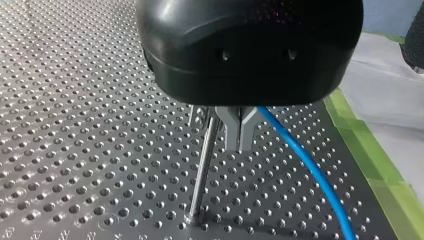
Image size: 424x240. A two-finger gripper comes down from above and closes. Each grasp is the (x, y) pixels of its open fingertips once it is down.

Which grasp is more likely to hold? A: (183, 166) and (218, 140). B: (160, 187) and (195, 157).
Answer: A

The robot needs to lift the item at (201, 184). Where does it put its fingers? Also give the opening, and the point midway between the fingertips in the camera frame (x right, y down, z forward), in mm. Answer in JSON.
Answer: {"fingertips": [[179, 143], [229, 153]], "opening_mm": 36, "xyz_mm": [-8, 14, 218]}

